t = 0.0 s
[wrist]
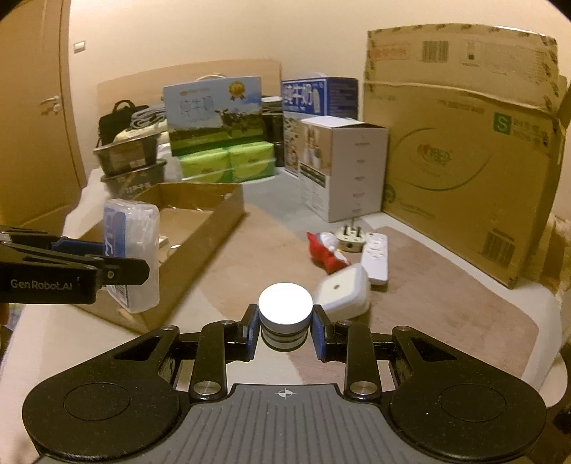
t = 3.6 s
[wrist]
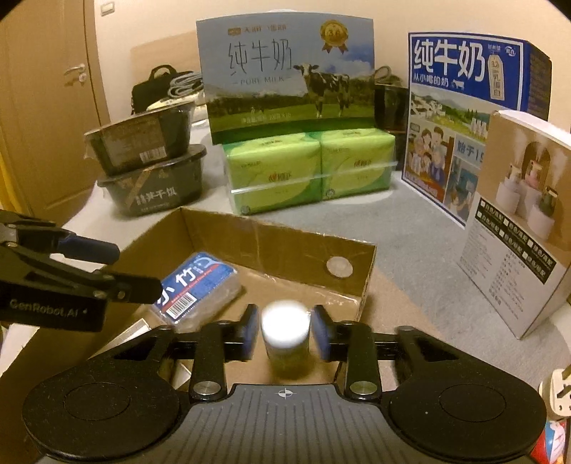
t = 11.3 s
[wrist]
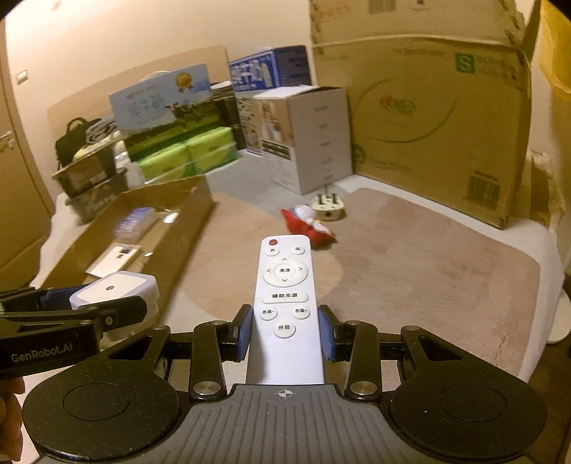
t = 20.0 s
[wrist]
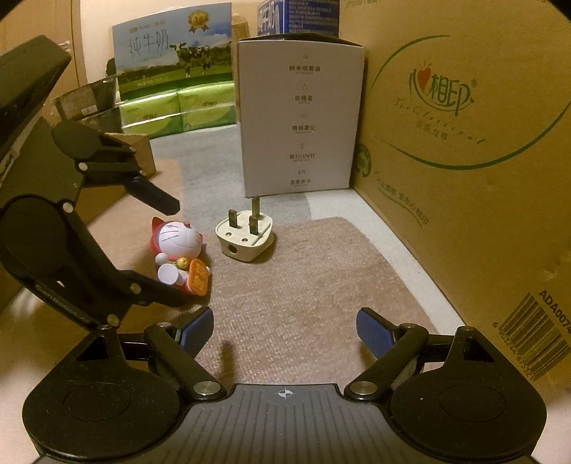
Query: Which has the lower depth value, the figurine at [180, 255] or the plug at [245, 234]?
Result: The figurine
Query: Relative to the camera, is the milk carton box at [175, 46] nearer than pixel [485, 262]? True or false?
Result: False
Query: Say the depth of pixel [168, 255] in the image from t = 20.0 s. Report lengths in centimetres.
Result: 18.9cm
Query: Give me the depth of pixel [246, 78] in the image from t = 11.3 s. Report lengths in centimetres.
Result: 55.6cm
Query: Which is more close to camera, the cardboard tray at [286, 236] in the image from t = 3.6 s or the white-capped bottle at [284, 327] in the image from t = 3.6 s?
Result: The white-capped bottle
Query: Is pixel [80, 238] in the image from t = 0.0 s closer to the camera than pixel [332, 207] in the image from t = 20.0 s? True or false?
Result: False
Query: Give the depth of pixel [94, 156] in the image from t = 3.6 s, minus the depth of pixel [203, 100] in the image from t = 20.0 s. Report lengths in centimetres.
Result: -12.2cm
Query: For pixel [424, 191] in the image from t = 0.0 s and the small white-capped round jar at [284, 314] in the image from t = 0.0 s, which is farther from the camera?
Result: Pixel [424, 191] in the image from t = 0.0 s
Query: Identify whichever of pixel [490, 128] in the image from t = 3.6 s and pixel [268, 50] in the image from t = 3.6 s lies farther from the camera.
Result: Pixel [268, 50] in the image from t = 3.6 s
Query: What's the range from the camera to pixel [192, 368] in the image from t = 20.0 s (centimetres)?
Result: 6.4cm
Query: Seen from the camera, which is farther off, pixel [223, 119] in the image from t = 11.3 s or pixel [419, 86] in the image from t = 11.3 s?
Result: Pixel [223, 119] in the image from t = 11.3 s
